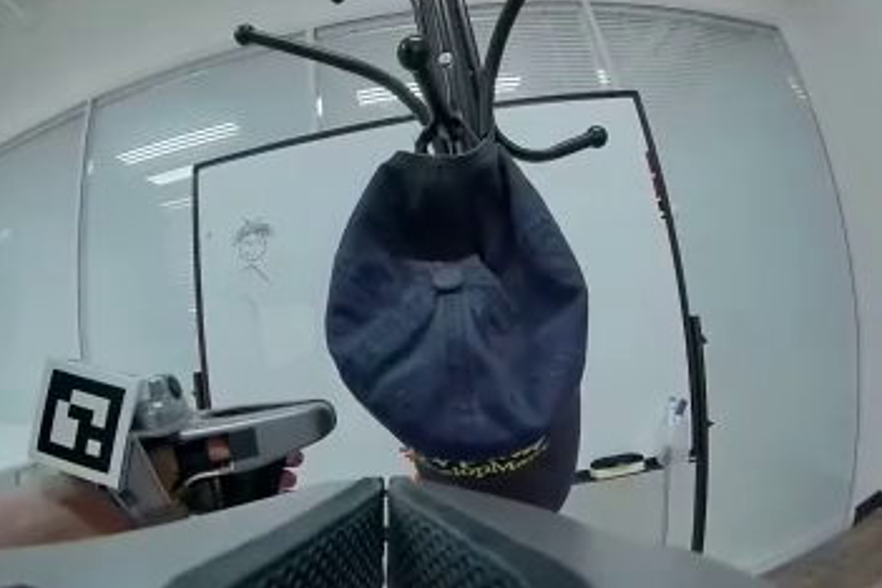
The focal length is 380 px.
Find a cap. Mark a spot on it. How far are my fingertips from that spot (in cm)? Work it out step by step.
Where the fingertips would meet: at (368, 481), depth ≈ 10.7 cm
Cap: at (458, 302), depth ≈ 19.2 cm
Ahead = object depth - fingertip depth = 19.2 - 10.7 = 8.5 cm
Right of the fingertips ≈ 4.1 cm
Down from the fingertips ≈ -5.3 cm
Straight-line distance = √(ahead² + right² + down²) = √(8.5² + 4.1² + (-5.3)²) = 10.8 cm
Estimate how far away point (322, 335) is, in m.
0.867
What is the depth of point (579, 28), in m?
1.182
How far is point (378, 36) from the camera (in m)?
1.268
